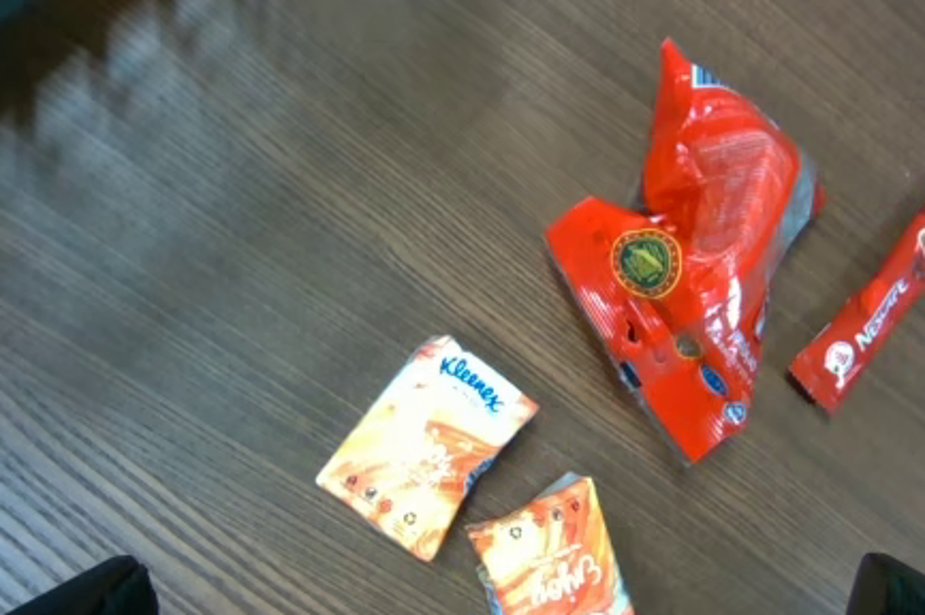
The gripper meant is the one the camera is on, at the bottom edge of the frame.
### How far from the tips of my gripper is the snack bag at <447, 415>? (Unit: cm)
16.2 cm

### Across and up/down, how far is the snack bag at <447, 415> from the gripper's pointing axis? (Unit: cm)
2.0 cm left, 6.2 cm down

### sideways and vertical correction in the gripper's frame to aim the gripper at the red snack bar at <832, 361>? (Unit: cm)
15.4 cm right, 7.5 cm down

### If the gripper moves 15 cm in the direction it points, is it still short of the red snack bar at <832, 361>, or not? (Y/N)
Y

